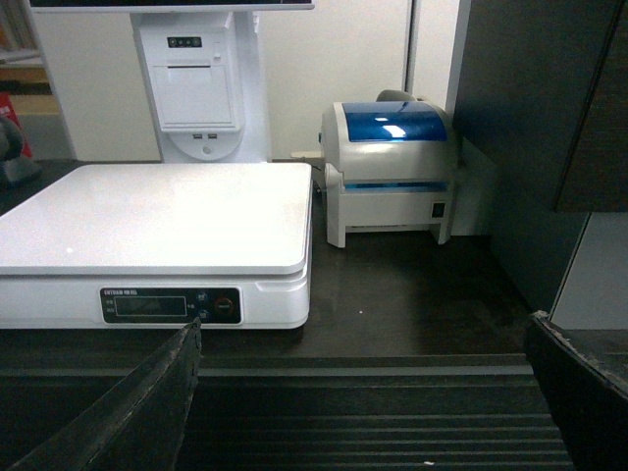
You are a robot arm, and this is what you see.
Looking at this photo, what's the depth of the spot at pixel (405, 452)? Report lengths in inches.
17.5
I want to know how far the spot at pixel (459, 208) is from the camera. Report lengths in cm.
55.0
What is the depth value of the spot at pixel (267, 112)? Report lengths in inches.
26.2
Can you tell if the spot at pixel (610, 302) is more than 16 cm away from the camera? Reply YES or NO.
YES
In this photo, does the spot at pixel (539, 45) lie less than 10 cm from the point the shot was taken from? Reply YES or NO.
NO
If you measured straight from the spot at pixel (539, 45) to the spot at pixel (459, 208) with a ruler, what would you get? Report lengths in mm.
272
